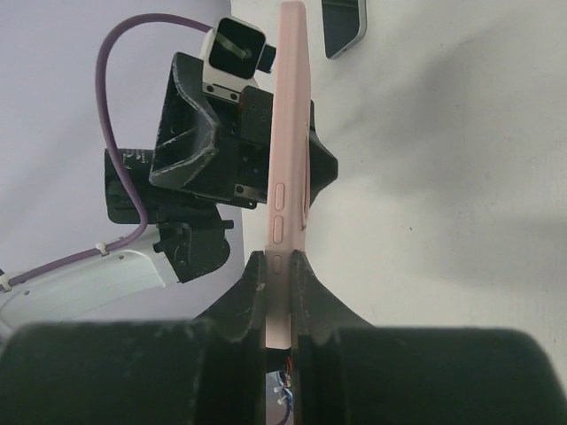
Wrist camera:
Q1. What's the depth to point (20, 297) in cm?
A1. approx. 32.3cm

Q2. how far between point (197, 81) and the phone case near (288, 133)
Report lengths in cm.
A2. approx. 11.8cm

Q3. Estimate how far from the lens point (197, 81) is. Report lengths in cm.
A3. approx. 22.9cm

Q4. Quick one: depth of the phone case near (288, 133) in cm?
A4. approx. 14.4cm

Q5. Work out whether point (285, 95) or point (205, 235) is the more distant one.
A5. point (205, 235)

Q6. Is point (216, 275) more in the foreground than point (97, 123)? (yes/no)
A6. no

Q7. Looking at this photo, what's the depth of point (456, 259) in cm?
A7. approx. 26.0cm

